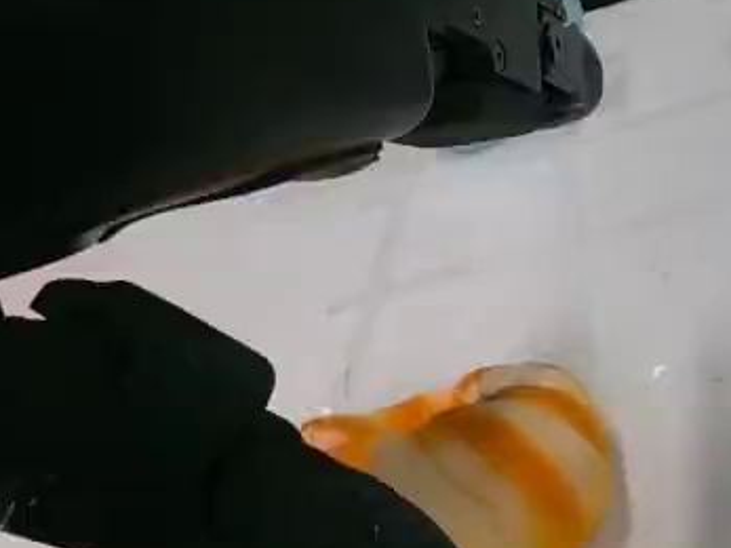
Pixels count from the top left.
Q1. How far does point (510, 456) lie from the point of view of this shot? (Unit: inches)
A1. 8.0 in

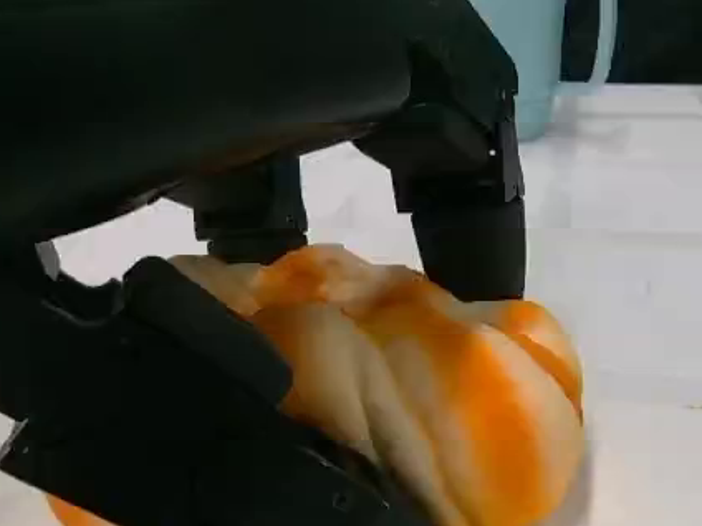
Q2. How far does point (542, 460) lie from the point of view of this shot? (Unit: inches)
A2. 4.3 in

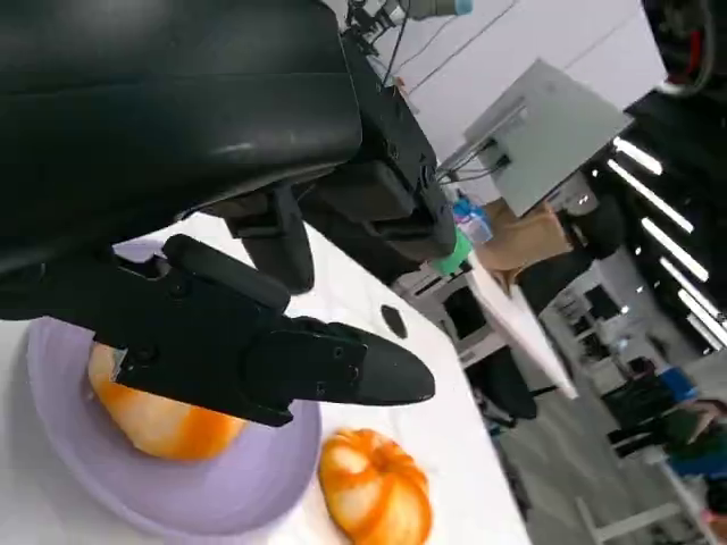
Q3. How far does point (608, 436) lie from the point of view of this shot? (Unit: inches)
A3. 197.6 in

